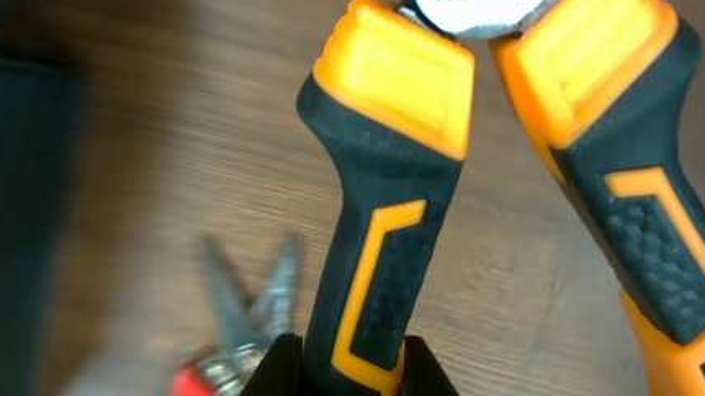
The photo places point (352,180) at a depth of 3 inches.
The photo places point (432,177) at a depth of 3 inches.
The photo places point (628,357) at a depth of 10 inches.
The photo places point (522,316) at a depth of 10 inches.
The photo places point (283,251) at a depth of 10 inches.
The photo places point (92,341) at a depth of 10 inches.
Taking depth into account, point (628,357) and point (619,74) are 9 inches apart.
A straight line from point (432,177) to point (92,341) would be 10 inches long.
